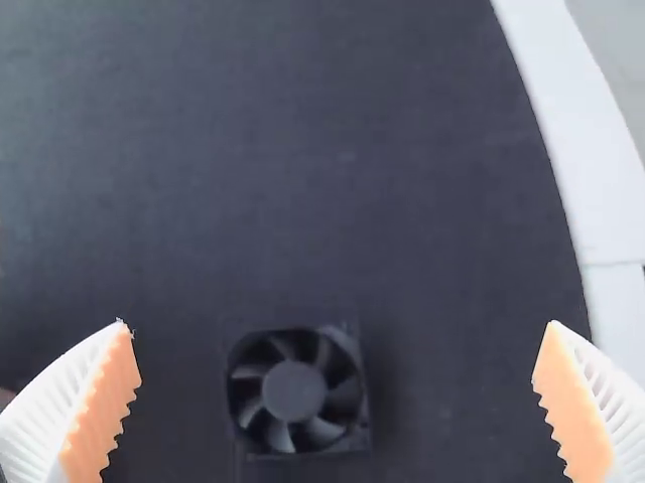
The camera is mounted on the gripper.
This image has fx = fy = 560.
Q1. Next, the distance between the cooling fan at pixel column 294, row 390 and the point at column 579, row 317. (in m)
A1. about 0.244m

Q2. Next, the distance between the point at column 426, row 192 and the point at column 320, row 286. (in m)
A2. about 0.124m

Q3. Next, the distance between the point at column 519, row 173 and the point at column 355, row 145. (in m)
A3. about 0.153m

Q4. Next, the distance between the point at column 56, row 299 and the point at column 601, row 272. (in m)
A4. about 0.480m

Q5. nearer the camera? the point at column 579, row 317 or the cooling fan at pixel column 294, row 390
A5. the cooling fan at pixel column 294, row 390

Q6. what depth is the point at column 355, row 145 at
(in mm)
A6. about 485mm

